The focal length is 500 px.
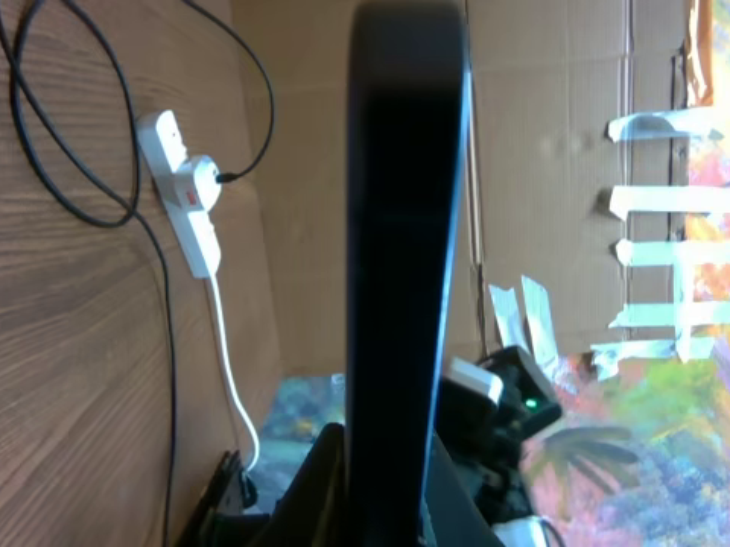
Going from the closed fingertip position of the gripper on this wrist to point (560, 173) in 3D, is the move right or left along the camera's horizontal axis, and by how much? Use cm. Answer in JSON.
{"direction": "right", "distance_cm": 39.1}

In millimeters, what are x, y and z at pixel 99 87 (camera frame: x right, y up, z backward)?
(-241, 169, -443)

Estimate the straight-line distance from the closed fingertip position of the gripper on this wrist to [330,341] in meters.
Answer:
0.98

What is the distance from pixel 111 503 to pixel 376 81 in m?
0.46

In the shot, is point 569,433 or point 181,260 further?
point 569,433

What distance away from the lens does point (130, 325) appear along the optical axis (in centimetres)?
45.7

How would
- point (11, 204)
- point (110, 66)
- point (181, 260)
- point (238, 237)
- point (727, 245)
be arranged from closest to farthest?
point (11, 204) < point (110, 66) < point (181, 260) < point (238, 237) < point (727, 245)

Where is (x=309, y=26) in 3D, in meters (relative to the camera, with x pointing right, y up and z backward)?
(-0.106, 0.471, -0.937)

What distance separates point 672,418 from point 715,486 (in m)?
0.21

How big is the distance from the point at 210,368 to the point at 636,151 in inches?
34.94

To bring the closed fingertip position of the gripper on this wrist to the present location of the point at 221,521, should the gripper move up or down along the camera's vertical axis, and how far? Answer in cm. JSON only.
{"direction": "down", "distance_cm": 23.1}

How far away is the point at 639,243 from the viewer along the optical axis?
3.328ft

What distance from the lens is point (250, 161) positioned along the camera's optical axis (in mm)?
961

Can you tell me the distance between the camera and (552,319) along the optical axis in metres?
1.05

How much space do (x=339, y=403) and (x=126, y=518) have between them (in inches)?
27.90

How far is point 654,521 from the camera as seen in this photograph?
1.16 m

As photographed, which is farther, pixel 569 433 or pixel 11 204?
pixel 569 433

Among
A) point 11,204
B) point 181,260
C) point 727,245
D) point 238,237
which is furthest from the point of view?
point 727,245

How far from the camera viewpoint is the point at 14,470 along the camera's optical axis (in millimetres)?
303

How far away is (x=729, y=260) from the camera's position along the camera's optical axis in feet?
3.35

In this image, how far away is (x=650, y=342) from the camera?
3.482 ft

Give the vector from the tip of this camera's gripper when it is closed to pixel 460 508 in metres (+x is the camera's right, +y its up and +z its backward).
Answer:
(0.014, 0.002, 0.029)

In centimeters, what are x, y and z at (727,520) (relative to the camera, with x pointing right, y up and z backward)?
(84.9, -57.9, -115.0)

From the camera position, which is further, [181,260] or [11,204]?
[181,260]

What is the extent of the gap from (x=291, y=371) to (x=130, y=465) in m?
0.66

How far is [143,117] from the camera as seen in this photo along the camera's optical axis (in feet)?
1.68

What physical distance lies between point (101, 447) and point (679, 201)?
1.08 meters
